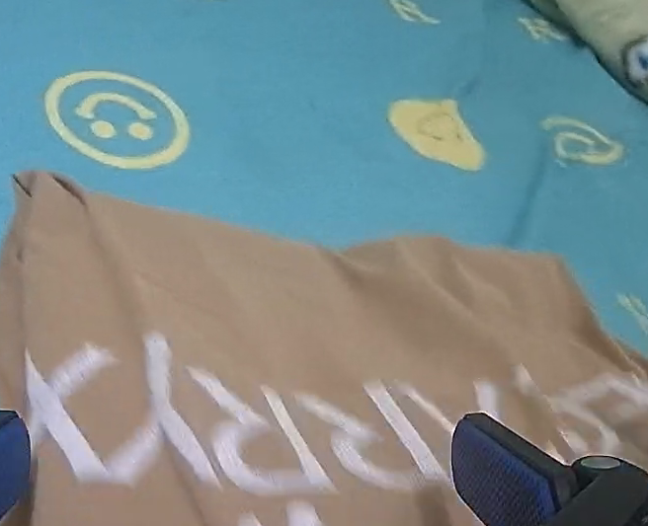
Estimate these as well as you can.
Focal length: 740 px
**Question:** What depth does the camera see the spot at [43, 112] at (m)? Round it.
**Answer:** The spot at [43, 112] sits about 0.34 m away.

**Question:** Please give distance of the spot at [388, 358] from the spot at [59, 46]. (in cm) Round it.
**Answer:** 27 cm or so.

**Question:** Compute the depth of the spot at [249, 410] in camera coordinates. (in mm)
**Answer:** Maybe 197 mm.

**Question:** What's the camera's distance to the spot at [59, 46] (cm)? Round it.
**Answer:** Somewhere near 39 cm.

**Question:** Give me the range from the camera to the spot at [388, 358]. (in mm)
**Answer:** It's 249 mm away.

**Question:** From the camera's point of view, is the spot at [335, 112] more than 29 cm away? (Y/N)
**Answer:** Y

